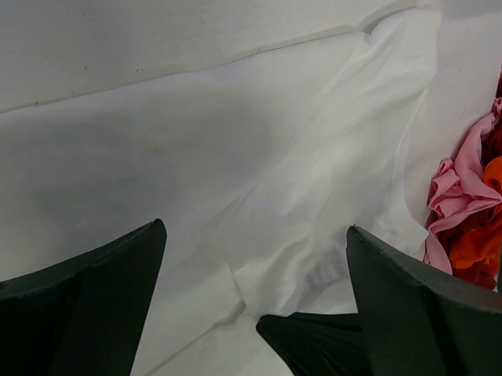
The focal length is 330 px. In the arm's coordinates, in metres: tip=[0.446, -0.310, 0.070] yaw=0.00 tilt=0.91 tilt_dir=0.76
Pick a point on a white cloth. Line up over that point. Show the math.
White cloth: at (261, 154)
Where the gripper would land: (196, 203)
Gap right in the image: about 0.045 m
Gap up in the image: about 0.023 m
Image right, in the arm's axes = (cos(yaw), sin(yaw)) = (cos(0.00), sin(0.00)) = (1.000, 0.000)
Image up, in the arm's axes = (-sin(yaw), cos(yaw)) = (0.000, 1.000)
Move = gap right * image right + gap up * image up = 0.045 * (1.000, 0.000) + 0.023 * (0.000, 1.000) = (0.045, 0.023) m
Target = tip + move = (0.446, -0.310) + (0.045, 0.023) = (0.491, -0.287) m
Length of the move = sqrt(0.045^2 + 0.023^2) = 0.051 m
Lined up already (within 0.02 m)? 0.051 >= 0.02, so no
